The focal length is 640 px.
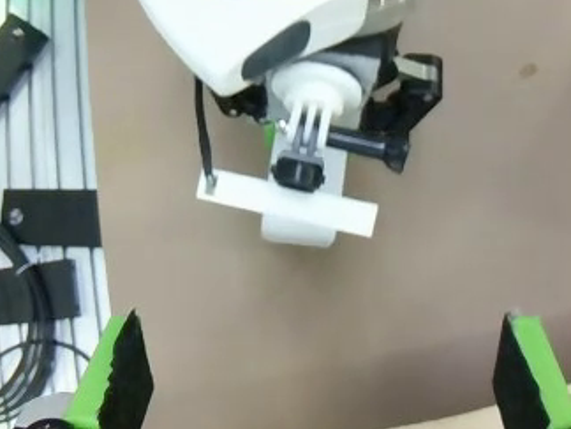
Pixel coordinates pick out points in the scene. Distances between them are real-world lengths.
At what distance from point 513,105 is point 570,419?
0.419 m

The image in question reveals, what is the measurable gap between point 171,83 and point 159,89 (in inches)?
0.43

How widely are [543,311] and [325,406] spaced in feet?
0.578

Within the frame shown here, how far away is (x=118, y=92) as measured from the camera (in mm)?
507

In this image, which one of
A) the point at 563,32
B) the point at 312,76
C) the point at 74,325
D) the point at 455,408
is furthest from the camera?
the point at 74,325

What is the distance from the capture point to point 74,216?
631mm

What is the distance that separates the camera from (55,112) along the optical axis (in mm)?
671

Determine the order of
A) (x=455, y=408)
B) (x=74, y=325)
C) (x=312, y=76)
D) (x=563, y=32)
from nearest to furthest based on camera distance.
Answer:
(x=312, y=76)
(x=455, y=408)
(x=563, y=32)
(x=74, y=325)

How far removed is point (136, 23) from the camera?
51.7cm

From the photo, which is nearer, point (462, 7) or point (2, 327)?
point (462, 7)

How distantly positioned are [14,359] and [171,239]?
10.85 inches

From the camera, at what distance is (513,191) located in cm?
46.6

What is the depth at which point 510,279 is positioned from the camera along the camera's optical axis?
45.6 centimetres

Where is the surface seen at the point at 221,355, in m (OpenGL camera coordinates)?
(-0.047, -0.105, -0.466)

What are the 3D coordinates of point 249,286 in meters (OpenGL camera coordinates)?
(-0.027, -0.054, -0.472)

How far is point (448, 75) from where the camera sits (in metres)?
0.486

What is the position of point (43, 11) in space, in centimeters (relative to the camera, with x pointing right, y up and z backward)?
(-28.9, 23.6, -69.4)

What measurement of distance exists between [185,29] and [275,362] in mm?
294

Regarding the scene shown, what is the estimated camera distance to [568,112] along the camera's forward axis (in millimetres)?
472

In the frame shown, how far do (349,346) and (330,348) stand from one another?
1.4 centimetres

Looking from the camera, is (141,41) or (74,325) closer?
(141,41)

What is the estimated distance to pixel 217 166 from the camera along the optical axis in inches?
19.29

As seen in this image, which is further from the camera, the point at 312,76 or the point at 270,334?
the point at 270,334
